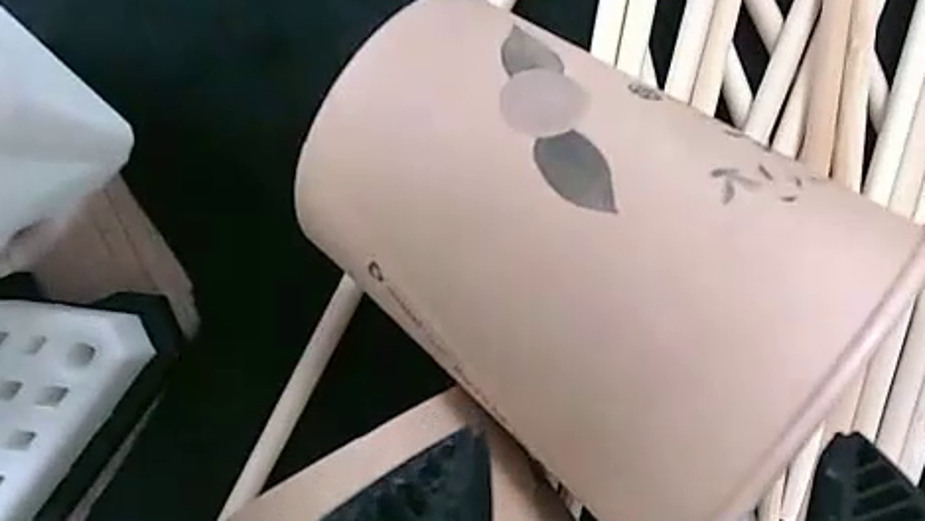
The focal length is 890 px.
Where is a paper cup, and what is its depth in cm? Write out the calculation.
Location: (600, 275)
Edge pixels: (352, 59), (820, 424)
Size in the image = √((820 − 352)² + (424 − 59)²) = 594 px
Actual size ≈ 8.8 cm
Depth = focal length × actual size / size in the image = 890 × 8.8 / 594 = 13.2 cm
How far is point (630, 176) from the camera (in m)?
0.125
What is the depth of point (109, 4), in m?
0.183
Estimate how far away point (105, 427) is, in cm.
18.5
